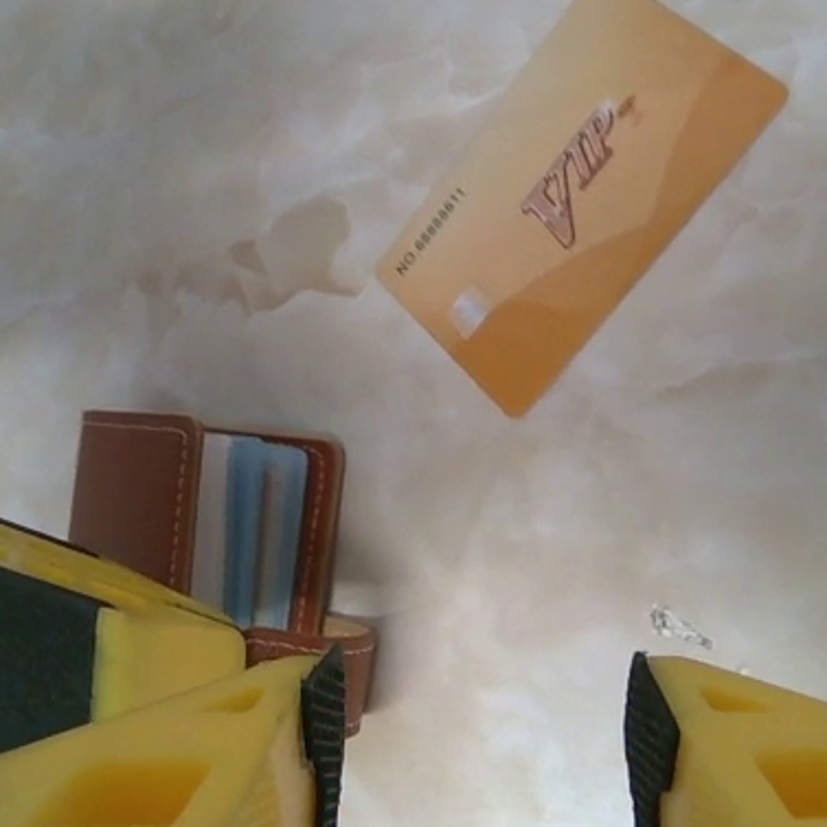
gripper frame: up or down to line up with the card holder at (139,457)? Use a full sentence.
In gripper coordinates, the vertical direction toward the card holder at (139,457) is down.
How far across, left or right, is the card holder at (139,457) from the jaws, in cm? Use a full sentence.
The left/right gap between the gripper fingers and the card holder at (139,457) measures 7.7 centimeters to the left.
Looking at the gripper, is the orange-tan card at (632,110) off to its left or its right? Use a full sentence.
Aligning the TCP with the orange-tan card at (632,110) requires a shift to the right.
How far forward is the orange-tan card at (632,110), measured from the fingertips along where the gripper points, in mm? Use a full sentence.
Only counting the approach direction, the orange-tan card at (632,110) is forward of the fingertip plane by 117 millimeters.
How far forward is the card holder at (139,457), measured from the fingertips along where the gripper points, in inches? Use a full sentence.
Measured along the approach axis, the fingertips are short of the card holder at (139,457) by 3.9 inches.
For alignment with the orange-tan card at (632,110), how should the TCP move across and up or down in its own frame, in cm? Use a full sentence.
The alignment correction needed for the orange-tan card at (632,110) in the gripper's own frame is 3.2 centimeters to the right and 4.3 centimeters up.
